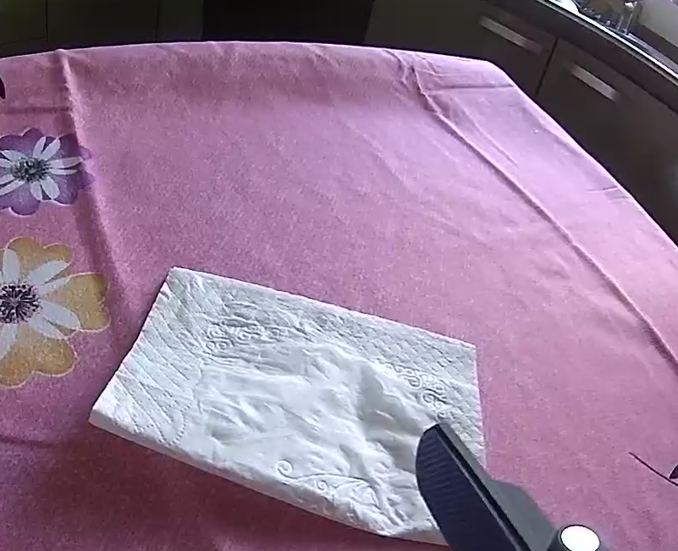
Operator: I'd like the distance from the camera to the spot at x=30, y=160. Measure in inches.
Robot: 9 in
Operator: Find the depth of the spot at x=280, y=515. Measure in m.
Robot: 0.14 m
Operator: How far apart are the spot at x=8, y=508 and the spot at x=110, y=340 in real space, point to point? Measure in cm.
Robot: 7 cm
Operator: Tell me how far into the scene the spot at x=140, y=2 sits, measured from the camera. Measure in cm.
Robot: 145 cm
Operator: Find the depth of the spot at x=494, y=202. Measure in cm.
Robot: 31 cm
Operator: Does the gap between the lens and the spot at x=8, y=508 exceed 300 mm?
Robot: no
